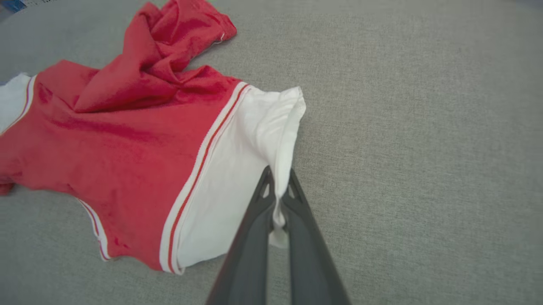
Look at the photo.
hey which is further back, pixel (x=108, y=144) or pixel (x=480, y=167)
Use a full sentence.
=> Between pixel (x=108, y=144) and pixel (x=480, y=167), the greater distance from the camera belongs to pixel (x=108, y=144).
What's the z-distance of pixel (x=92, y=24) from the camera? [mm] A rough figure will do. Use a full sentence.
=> Along the camera's viewing axis, pixel (x=92, y=24) is 311 mm out.
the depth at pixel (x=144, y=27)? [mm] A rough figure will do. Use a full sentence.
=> The camera's distance to pixel (x=144, y=27) comes out to 204 mm.
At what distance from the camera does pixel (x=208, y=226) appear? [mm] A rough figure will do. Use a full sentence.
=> The camera sees pixel (x=208, y=226) at a depth of 148 mm.
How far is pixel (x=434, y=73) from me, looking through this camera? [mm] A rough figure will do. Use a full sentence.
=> Pixel (x=434, y=73) lies at roughly 207 mm from the camera.
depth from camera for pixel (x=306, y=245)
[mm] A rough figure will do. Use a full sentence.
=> Pixel (x=306, y=245) sits 64 mm from the camera.
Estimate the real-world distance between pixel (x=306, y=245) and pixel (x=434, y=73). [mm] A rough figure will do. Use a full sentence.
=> The estimated distance from pixel (x=434, y=73) to pixel (x=306, y=245) is 237 mm.
